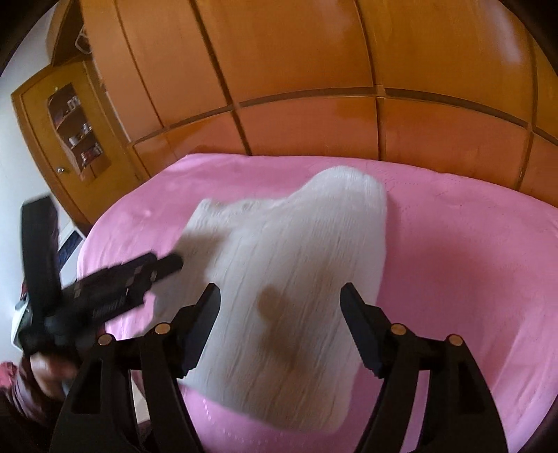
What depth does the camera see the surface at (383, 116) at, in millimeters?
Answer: 306 mm
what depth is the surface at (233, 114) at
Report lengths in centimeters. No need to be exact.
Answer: 46 cm
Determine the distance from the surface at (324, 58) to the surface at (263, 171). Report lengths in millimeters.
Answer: 257 mm
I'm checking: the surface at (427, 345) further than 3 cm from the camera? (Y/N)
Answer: Y
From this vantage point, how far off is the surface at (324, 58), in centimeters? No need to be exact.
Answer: 26 cm
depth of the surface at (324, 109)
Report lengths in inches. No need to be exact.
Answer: 14 in
